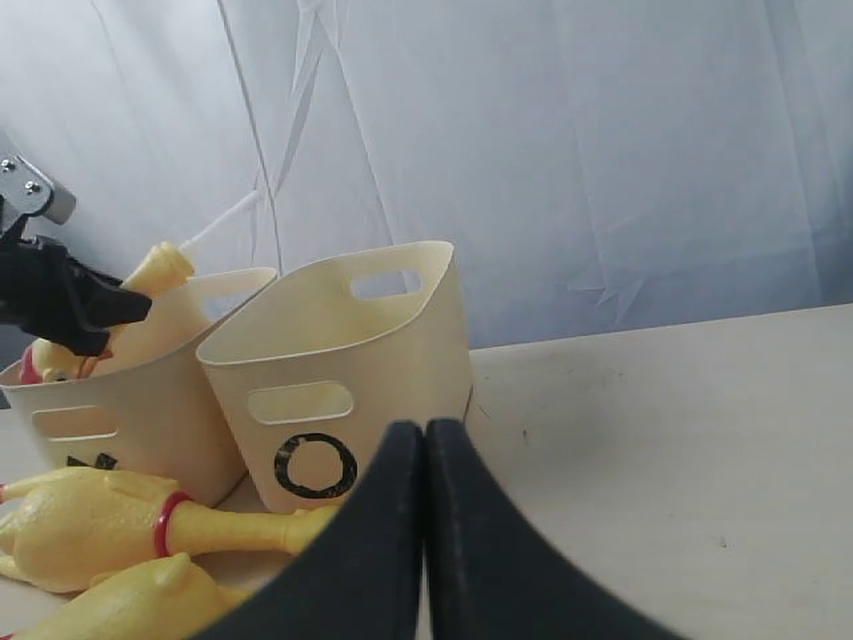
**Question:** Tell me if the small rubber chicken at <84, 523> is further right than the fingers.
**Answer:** No.

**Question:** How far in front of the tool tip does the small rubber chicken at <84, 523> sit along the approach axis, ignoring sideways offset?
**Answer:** Looks like 271 mm.

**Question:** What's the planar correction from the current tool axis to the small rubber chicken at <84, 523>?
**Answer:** The gripper should go 228 mm left and 234 mm down.

